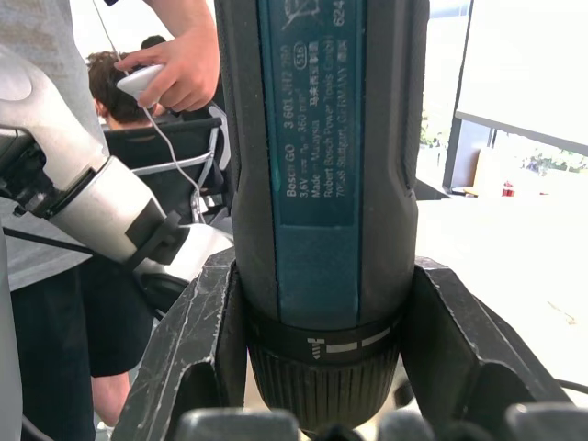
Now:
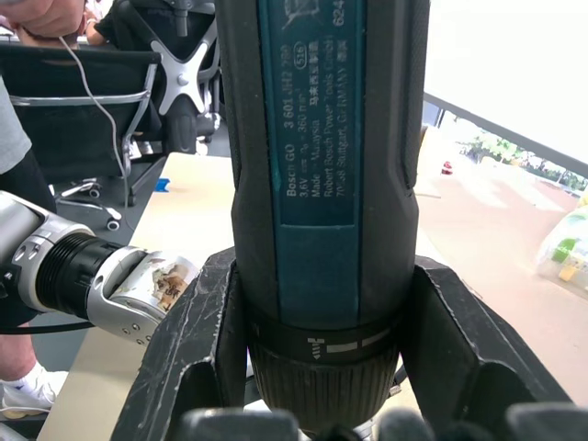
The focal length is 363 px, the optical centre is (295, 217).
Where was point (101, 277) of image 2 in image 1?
hidden
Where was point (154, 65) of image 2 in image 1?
[216, 129]
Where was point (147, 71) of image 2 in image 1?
[210, 134]
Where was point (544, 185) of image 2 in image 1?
out of view
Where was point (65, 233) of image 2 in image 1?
hidden
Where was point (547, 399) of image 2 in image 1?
on the gripper
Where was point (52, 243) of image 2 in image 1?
hidden
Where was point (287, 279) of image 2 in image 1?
on the gripper
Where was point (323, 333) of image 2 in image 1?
on the gripper
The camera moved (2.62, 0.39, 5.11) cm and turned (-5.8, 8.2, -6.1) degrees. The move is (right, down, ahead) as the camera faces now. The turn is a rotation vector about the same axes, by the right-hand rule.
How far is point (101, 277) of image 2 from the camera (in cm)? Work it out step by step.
Match in image 1: hidden, so can't triangulate
Depth ≈ 22.8 cm
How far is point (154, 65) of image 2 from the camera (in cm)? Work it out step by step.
Match in image 1: (216, 129)
Lens distortion: small
Without the rotation = (216, 129) rotated by (5.8, -8.2, 6.1) degrees = (169, 73)
Shift in x = 169 − 154 = 15 px
Pixels from centre = 169 − 295 = -126 px
Depth = (focal length × move right − pixels from centre × move ahead) / shift = (363 × 2.62 − (-126) × 5.11) / 15 = (951.06 − (-643.86)) / 15 = 1594.92 / 15 = 106.3 cm
